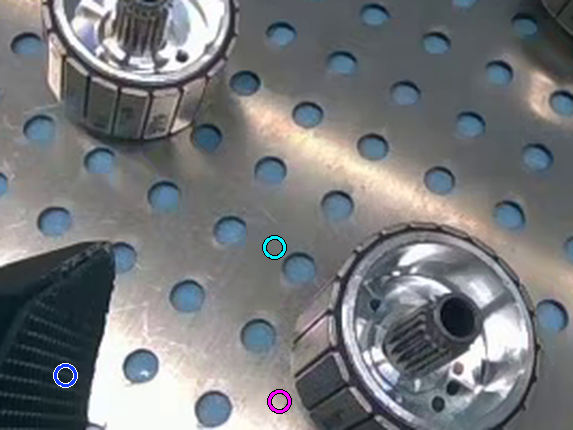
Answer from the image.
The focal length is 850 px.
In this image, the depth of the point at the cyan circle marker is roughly 17.9cm.
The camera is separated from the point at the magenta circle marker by 16.6cm.
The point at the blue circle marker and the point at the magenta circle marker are 8.2cm apart.
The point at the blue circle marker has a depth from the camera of 8.9cm.
